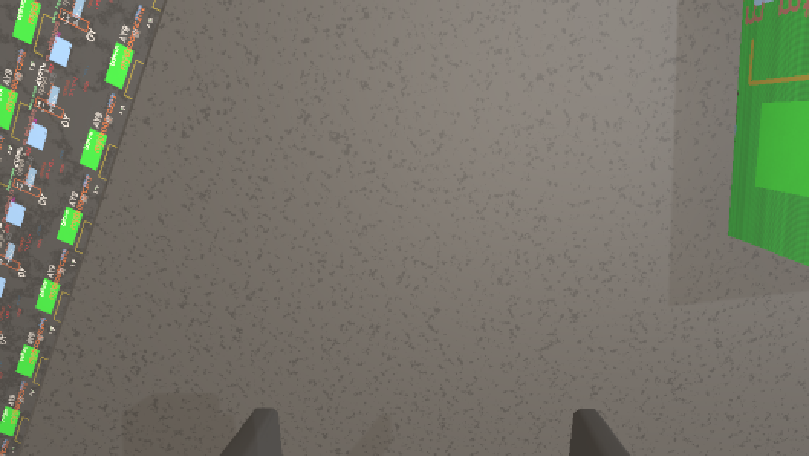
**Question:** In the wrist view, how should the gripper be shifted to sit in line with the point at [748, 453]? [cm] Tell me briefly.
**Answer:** About 15.4 centimeters to the right and 8.9 centimeters down.

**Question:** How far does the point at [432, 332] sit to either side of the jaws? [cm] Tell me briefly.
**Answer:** Around 0.2 centimeters to the right.

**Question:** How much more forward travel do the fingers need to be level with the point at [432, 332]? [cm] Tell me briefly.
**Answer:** Approximately 10.6 centimeters.

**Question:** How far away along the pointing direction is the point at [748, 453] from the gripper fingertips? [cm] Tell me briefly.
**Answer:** Estimated 10.7 centimeters.

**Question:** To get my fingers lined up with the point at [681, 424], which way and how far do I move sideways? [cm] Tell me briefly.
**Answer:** Should be 11.9 centimeters to the right.

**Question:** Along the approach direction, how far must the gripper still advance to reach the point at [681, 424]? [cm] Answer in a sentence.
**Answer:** It's 10.7 centimeters.

